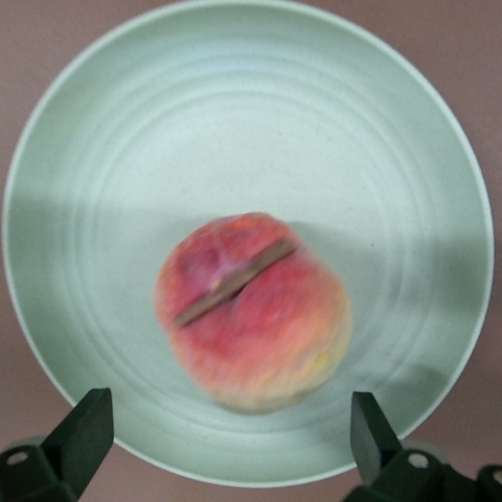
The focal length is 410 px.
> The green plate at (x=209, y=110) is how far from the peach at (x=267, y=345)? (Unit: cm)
11.4cm
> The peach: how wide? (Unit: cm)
8.8cm
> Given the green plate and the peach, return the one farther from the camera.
The green plate
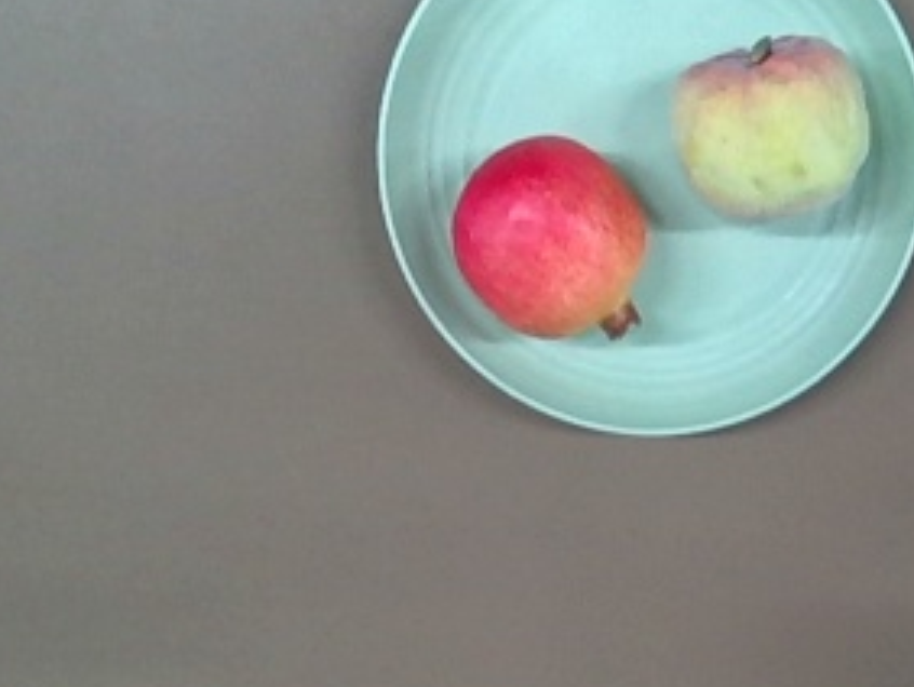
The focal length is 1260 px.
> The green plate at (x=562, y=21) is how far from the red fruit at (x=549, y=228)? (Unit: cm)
10.6cm
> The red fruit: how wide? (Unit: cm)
7.5cm
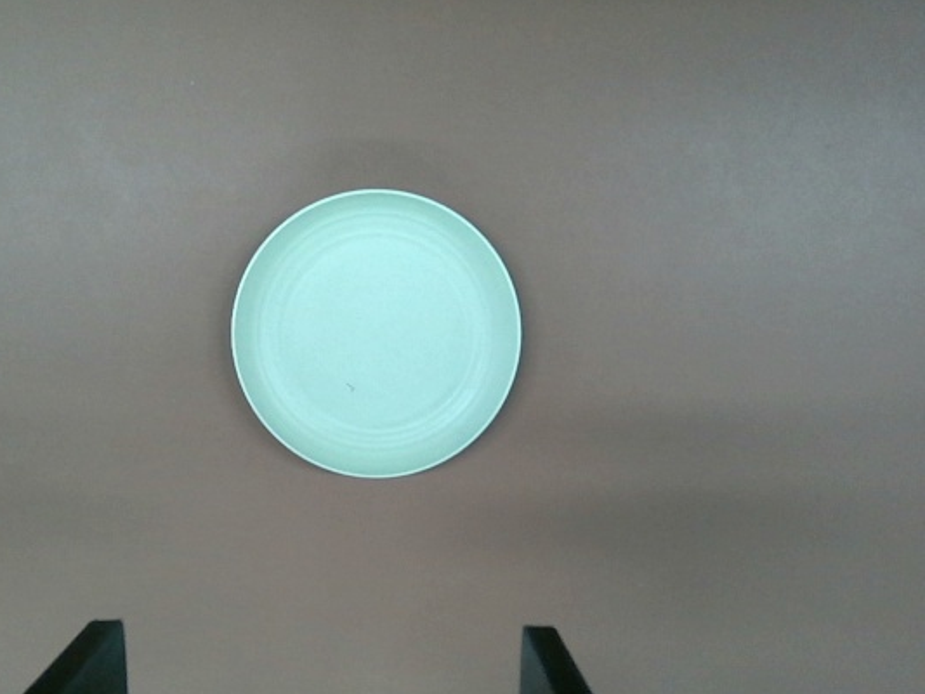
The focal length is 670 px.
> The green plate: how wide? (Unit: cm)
22.7cm
